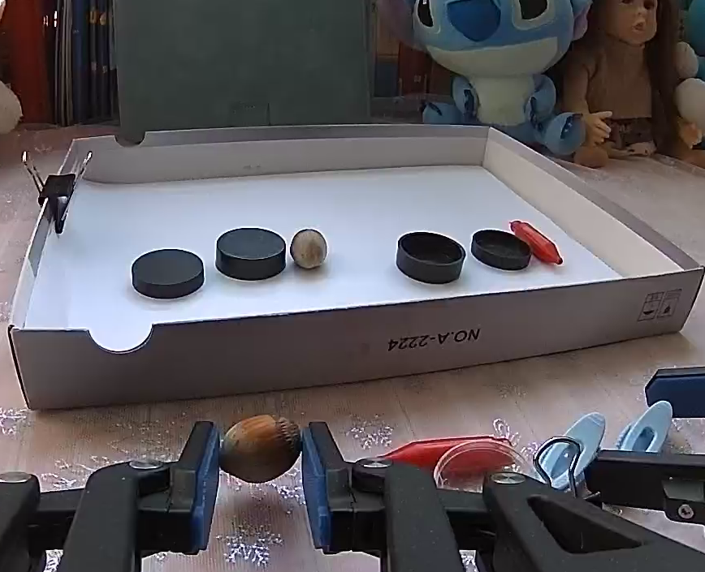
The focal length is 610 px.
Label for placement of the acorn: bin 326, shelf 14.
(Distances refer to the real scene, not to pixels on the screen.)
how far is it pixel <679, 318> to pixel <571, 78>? Approximately 35.3 cm
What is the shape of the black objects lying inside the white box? They are round, like short cylinders.
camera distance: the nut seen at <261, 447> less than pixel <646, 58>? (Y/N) Y
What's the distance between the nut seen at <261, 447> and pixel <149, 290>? Approximately 12.8 cm
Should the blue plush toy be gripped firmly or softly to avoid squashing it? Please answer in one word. Softly
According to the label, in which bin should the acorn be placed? Bin 326
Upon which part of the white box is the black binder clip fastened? On its left wall
